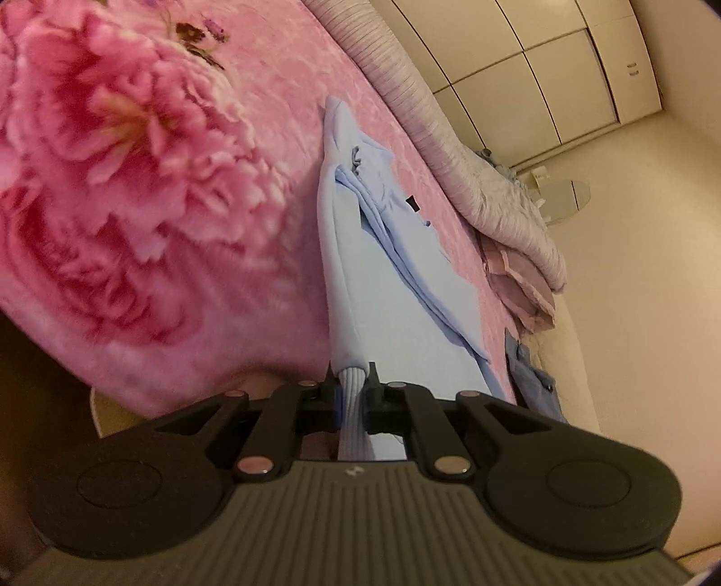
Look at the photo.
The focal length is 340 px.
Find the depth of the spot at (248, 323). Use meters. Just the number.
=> 0.200
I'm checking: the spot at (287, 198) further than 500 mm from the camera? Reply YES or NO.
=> NO
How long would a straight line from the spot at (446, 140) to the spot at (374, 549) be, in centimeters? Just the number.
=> 104.9
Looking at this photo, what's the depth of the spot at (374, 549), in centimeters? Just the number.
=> 4.1
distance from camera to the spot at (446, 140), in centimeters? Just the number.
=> 92.5
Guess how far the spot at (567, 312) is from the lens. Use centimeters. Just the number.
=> 142.0
